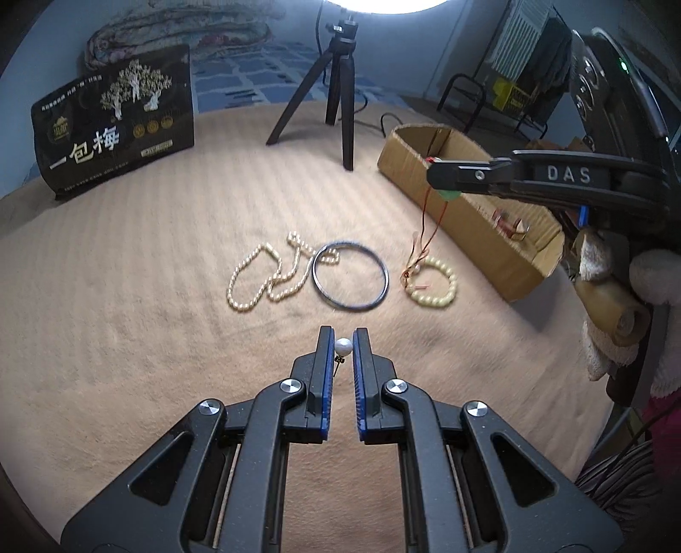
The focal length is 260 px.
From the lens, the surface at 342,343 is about 11.9 cm away.
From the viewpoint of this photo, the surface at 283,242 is 23.8 cm away.
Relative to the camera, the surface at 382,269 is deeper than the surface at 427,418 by 18.3 cm.
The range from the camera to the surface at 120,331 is 15.2 cm.
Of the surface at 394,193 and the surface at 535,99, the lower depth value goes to the surface at 394,193.
